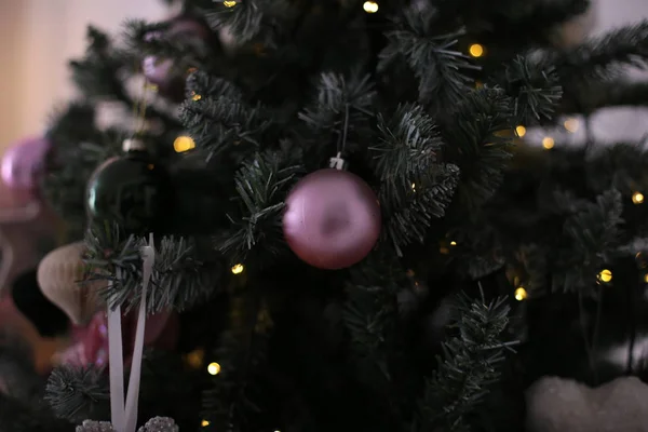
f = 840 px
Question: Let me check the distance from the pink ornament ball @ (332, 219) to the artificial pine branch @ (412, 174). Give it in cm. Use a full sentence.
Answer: Going straight from the pink ornament ball @ (332, 219) to the artificial pine branch @ (412, 174) covers 5.6cm.

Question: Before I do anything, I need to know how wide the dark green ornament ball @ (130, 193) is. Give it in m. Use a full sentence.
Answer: To fit around the dark green ornament ball @ (130, 193), the fingers should spread 0.059m.

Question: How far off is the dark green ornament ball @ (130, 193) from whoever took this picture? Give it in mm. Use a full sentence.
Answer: The dark green ornament ball @ (130, 193) has a depth from the camera of 570mm.

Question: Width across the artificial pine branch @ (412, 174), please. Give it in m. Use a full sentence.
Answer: For the artificial pine branch @ (412, 174), the width is 0.049m.

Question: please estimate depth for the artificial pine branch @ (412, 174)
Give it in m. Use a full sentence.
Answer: From where the picture was taken, the artificial pine branch @ (412, 174) is about 0.504m away.

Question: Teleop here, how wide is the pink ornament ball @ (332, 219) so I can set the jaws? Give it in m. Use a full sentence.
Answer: The physical width of the pink ornament ball @ (332, 219) comes out to 0.060m.

